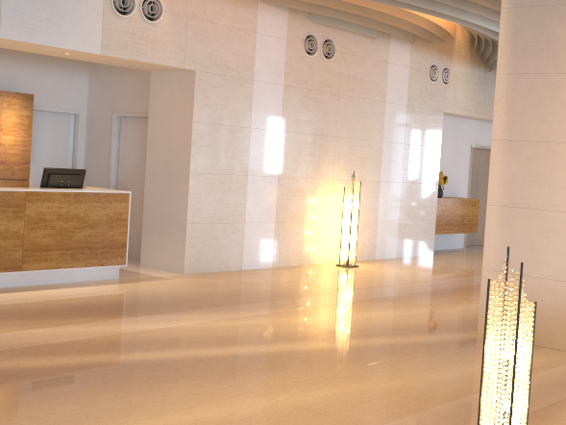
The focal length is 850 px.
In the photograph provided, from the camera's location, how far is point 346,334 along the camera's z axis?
7795mm

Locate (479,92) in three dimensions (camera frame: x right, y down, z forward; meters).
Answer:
(3.74, -2.29, 15.96)

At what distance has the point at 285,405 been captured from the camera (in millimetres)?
5459

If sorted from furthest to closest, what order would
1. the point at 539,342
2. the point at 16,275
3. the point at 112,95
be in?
the point at 112,95 → the point at 16,275 → the point at 539,342

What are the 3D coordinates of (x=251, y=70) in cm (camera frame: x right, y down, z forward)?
(-42, -192, 1164)

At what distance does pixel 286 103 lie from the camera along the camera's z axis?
40.0 feet

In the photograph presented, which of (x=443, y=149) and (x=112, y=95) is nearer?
(x=112, y=95)

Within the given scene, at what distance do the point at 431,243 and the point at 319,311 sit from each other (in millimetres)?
6715

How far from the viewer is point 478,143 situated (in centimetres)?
1705

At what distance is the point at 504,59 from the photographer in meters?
7.89

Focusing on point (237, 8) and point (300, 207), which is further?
point (300, 207)

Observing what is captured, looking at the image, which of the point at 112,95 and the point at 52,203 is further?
the point at 112,95

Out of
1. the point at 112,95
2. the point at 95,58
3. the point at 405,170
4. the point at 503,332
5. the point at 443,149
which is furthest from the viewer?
the point at 443,149

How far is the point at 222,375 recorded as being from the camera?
6136 millimetres

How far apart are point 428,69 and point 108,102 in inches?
217

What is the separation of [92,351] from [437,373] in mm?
2635

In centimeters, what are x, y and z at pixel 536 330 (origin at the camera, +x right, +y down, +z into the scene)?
(233, 109, 767)

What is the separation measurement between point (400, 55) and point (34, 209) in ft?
22.8

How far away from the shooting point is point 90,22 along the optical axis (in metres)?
9.81

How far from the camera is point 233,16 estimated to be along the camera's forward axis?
11.3 m

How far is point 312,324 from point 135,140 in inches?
204

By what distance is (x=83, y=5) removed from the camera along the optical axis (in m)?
9.73

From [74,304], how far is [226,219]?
10.8 ft
